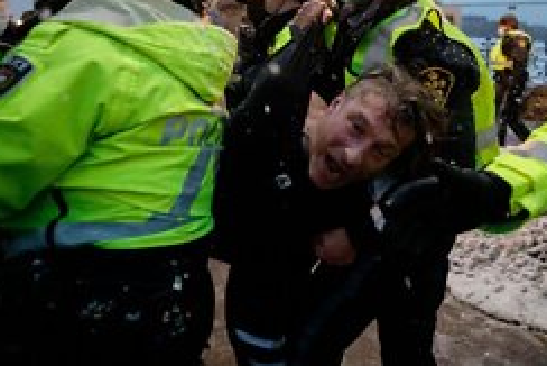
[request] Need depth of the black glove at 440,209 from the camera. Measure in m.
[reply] 1.121
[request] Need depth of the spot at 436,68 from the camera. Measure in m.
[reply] 1.453
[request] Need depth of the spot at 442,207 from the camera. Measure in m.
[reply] 1.122
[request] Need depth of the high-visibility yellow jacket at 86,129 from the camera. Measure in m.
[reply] 1.082
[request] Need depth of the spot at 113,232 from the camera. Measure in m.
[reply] 1.121
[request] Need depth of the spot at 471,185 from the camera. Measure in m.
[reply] 1.123
